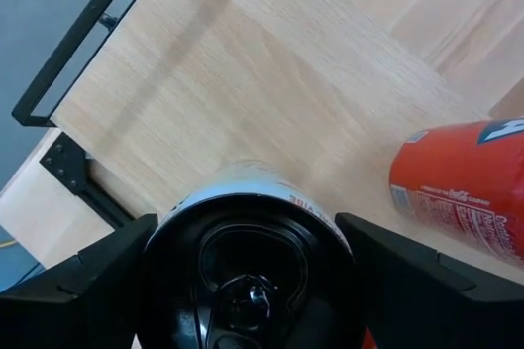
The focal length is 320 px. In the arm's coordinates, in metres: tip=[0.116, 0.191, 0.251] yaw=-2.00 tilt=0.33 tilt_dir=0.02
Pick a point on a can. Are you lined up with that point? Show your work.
Can: at (252, 269)
Where the gripper would land: (249, 229)
Offset right in the image ≈ 0.003 m
Offset up in the image ≈ -0.003 m
Image right, in the arm's axes = (cos(yaw), sin(yaw)) = (cos(-2.00), sin(-2.00)) = (-0.416, -0.909)
Image up, in the arm's axes = (-sin(yaw), cos(yaw)) = (0.909, -0.416)
Move = offset right * image right + offset up * image up = 0.003 * (-0.416, -0.909) + (-0.003) * (0.909, -0.416) = (-0.004, -0.001) m
New position = tip + move = (0.116, 0.191) + (-0.004, -0.001) = (0.112, 0.190) m
Length of the move = sqrt((-0.004)^2 + (-0.001)^2) = 0.004 m
Lined up (within 0.02 m)? 0.004 < 0.02, so yes
